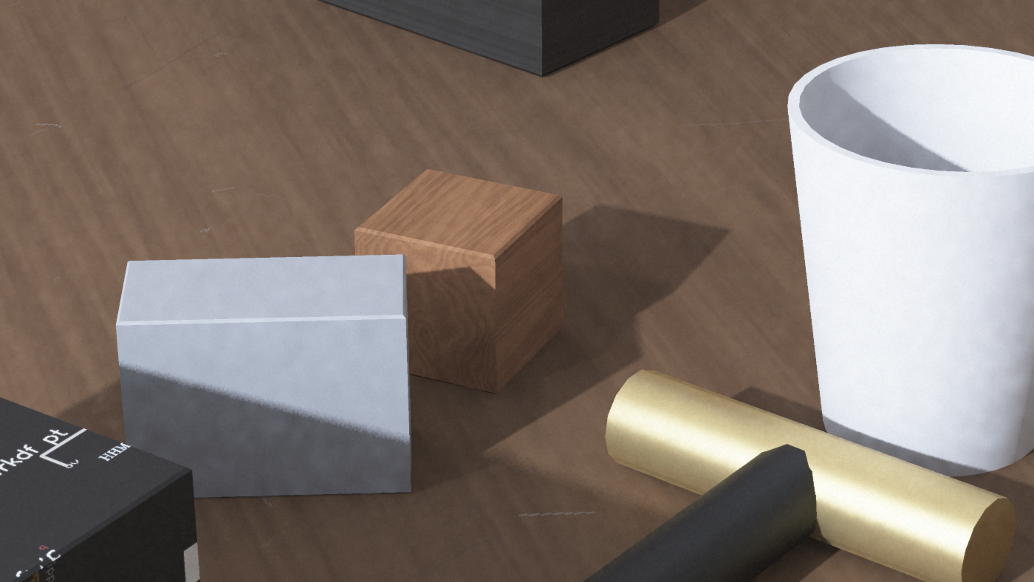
Looking at the cup @ [921, 250] and the spot at pixel [10, 335], the camera sits closer to the cup @ [921, 250].
The spot at pixel [695, 419] lies at roughly 0.777 metres from the camera.
From the spot at pixel [283, 249] to the cup @ [921, 250] it is 0.243 metres.
In this image, the depth of the block @ [473, 274] is roughly 0.823 metres.
Comparing how far the spot at pixel [902, 303] and the spot at pixel [283, 249] are from the camera, the farther is the spot at pixel [283, 249].
